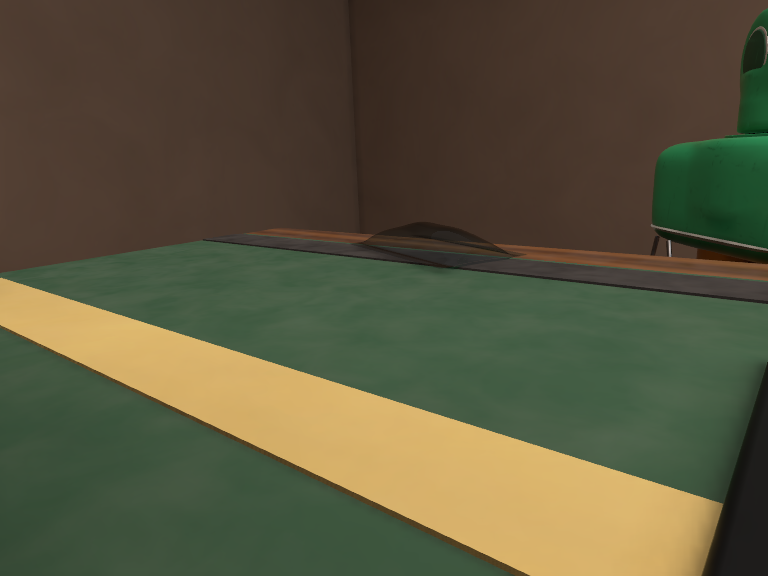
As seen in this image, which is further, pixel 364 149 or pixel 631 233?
pixel 364 149

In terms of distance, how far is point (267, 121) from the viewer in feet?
9.394

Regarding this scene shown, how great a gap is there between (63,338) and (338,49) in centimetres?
321.8

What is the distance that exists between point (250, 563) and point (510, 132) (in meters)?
2.833

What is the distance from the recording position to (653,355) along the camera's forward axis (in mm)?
264

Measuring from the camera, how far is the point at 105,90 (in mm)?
2217

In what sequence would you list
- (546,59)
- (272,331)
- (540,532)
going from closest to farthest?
(540,532) → (272,331) → (546,59)

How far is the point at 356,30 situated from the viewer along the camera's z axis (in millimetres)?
3220

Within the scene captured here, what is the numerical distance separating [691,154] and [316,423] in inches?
27.37

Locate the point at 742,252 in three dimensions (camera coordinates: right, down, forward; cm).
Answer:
(41.9, -4.1, 63.3)

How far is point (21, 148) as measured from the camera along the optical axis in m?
2.012

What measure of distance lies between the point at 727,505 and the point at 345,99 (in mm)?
3390

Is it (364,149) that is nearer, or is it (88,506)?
(88,506)

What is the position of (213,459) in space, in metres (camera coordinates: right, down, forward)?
(-0.059, 0.059, 0.187)

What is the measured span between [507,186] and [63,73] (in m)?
2.041

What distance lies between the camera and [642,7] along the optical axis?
7.458ft

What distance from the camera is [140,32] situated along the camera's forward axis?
229.9cm

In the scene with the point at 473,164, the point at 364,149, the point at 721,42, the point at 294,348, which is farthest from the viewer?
the point at 364,149

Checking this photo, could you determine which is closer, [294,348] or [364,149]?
[294,348]

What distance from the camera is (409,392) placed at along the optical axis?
234mm

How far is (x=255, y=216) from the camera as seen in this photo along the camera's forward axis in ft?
9.434

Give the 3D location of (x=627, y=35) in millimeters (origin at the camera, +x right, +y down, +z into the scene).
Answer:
(1048, -1086, 2330)

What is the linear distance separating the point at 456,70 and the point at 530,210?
845 millimetres
